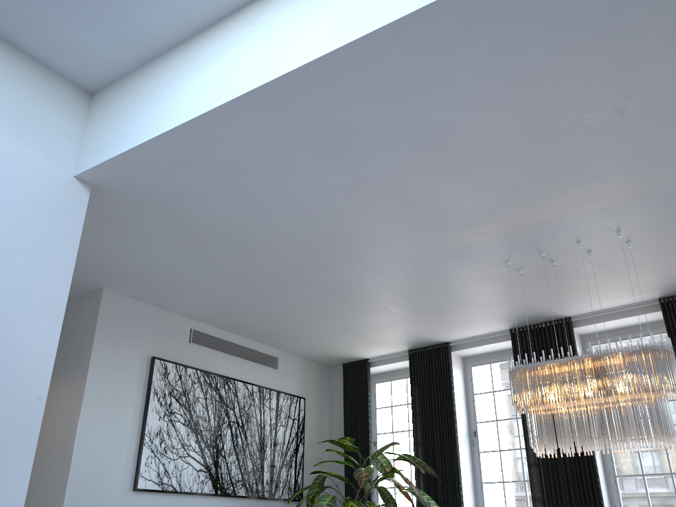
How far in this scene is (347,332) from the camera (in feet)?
24.1

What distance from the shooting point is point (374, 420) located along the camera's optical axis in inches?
338

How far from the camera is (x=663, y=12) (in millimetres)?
2777

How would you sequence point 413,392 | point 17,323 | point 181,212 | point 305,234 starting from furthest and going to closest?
point 413,392 > point 305,234 > point 181,212 > point 17,323

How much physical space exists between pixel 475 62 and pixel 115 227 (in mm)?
3098

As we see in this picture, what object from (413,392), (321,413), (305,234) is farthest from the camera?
(321,413)

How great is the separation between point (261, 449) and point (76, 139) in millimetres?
4506

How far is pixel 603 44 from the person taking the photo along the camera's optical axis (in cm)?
297

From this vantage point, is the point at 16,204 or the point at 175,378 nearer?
the point at 16,204

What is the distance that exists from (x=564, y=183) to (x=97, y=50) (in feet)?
10.7

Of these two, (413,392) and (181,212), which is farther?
(413,392)

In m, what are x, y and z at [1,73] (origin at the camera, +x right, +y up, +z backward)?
(-2.14, 1.14, -3.83)

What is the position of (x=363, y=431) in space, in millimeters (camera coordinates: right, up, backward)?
(342, -2359, -8151)

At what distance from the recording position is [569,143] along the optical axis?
375cm

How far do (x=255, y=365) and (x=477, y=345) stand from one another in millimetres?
2747

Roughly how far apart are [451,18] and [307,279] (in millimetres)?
3389

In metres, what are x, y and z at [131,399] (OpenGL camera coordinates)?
(-2.02, -1.43, -6.01)

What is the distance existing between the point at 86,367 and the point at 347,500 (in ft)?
12.1

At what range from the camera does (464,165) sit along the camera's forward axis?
3976mm

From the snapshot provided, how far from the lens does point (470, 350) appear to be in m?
7.69

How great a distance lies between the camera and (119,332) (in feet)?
19.9

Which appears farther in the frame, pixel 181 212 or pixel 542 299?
pixel 542 299

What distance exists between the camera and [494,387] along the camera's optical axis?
7598 millimetres
